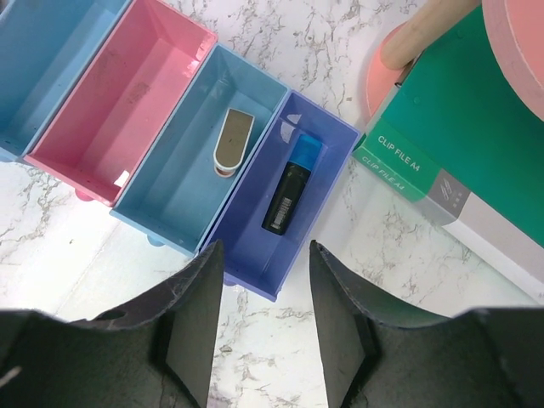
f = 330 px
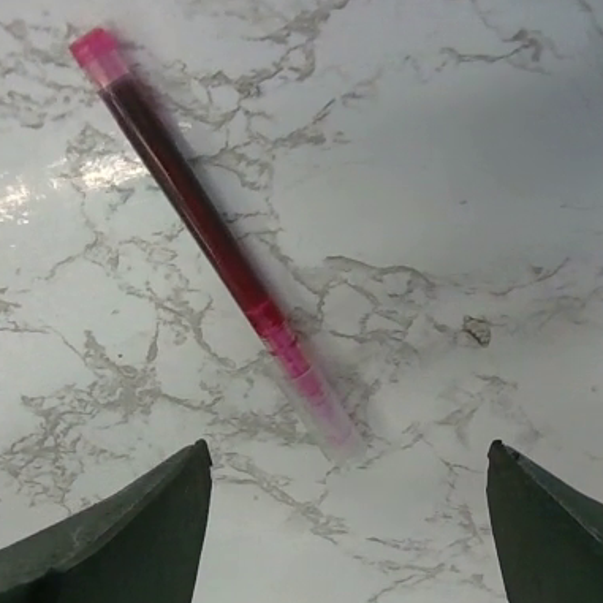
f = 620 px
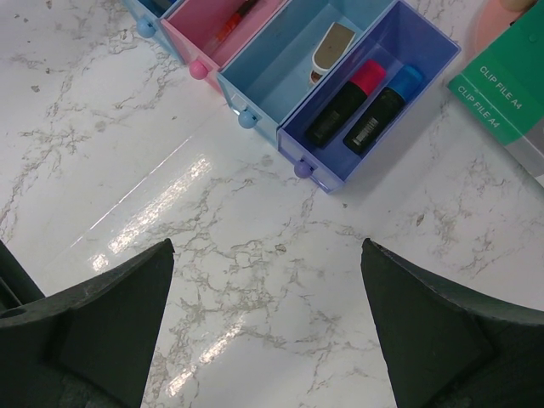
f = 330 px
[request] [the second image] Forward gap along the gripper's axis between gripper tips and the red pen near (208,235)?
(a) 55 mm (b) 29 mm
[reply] (a) 55 mm
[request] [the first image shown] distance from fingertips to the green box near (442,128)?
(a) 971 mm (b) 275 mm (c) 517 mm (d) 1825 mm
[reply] (b) 275 mm
